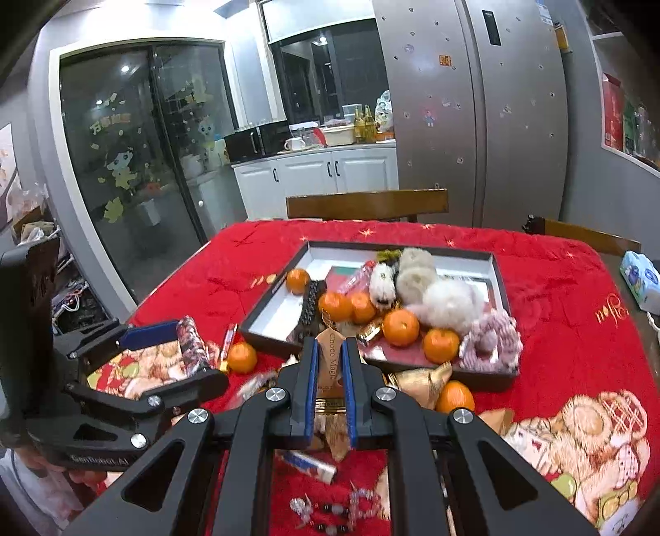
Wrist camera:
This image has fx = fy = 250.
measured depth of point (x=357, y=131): 148.9 centimetres
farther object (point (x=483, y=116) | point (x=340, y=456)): point (x=483, y=116)
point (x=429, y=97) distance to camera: 83.6 centimetres
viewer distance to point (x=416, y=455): 5.2 centimetres
